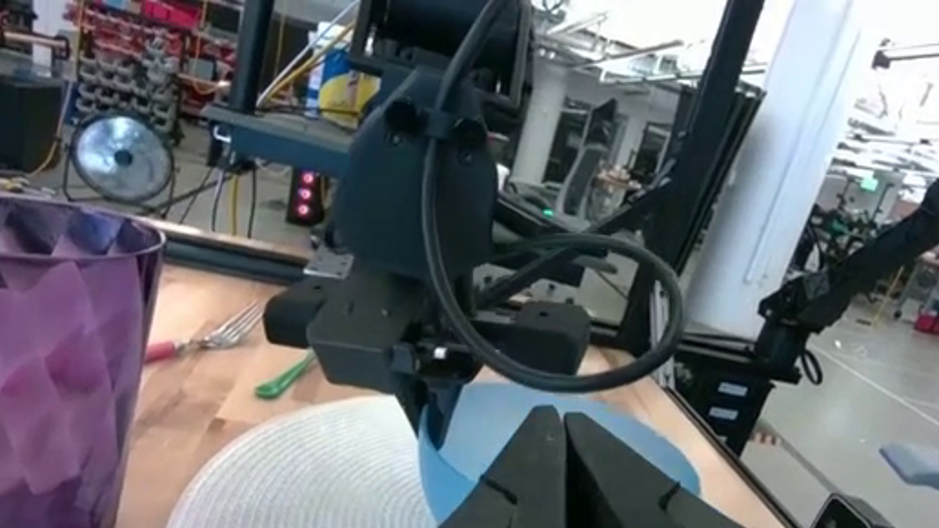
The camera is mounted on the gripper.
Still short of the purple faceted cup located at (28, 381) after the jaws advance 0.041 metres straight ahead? yes
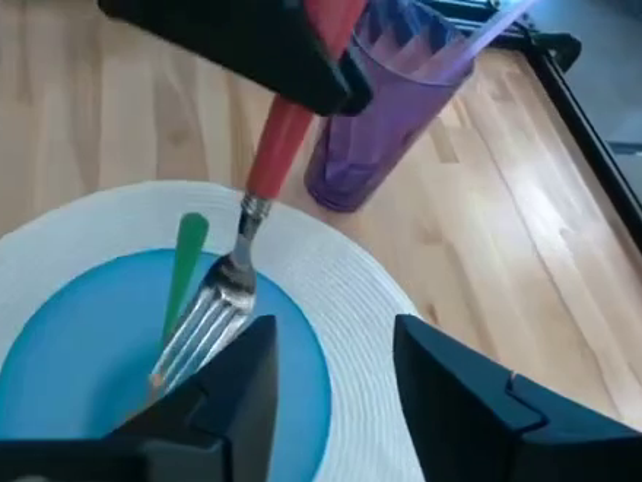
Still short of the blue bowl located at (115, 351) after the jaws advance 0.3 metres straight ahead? no
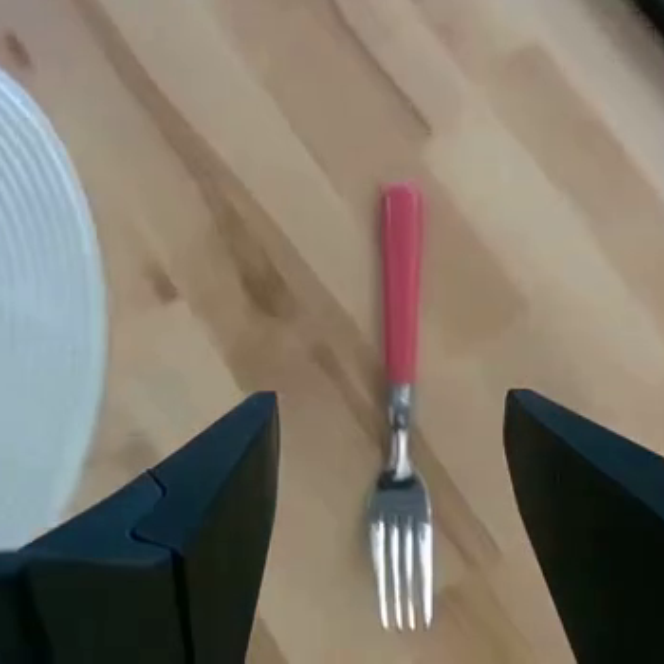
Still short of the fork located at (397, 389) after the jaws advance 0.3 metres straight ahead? no
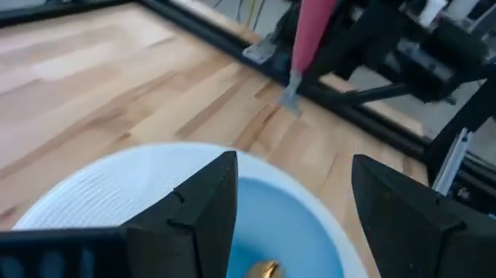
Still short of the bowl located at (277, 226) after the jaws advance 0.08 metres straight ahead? yes
